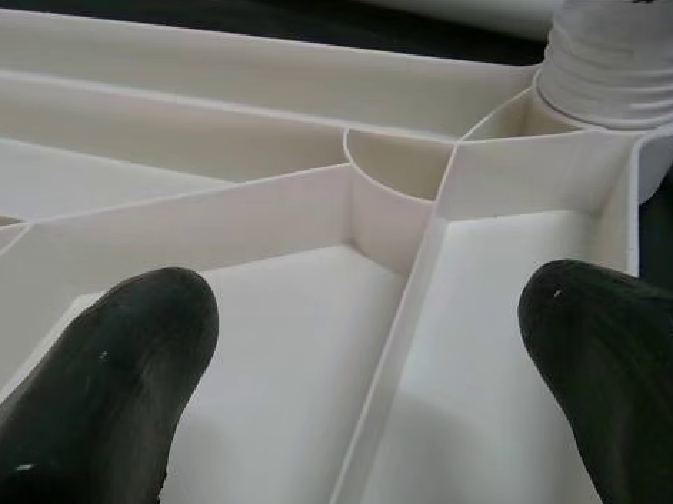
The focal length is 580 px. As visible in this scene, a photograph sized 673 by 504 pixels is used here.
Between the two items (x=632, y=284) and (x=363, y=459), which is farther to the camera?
(x=363, y=459)

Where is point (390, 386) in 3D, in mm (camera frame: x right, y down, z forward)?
(14, 35, 150)

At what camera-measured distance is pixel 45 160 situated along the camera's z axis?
0.825ft

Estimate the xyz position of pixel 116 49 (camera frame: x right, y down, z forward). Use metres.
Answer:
(-0.100, -0.093, 0.262)

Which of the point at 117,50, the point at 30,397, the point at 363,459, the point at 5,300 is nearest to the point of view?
the point at 30,397

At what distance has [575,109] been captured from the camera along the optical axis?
0.640 ft

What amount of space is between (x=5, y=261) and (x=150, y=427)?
0.136 metres

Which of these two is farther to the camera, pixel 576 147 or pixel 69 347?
pixel 576 147

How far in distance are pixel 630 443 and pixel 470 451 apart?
77mm

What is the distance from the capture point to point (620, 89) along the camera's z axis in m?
0.185

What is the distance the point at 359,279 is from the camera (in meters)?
0.192

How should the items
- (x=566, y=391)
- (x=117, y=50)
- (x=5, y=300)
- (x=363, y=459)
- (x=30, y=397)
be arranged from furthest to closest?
(x=117, y=50)
(x=5, y=300)
(x=363, y=459)
(x=566, y=391)
(x=30, y=397)

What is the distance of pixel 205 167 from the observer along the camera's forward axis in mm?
236

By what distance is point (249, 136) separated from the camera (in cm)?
22.5

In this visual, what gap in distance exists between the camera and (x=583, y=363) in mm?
81

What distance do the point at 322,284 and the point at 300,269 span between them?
11 mm

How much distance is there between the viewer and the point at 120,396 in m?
0.064

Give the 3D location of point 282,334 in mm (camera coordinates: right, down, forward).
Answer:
(-16, 25, 176)

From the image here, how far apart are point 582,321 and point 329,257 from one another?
123 millimetres

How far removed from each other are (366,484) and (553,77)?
14.7 centimetres

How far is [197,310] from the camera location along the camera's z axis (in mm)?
92

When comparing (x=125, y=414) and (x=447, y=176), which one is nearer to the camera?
(x=125, y=414)

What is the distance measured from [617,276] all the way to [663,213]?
0.519 ft
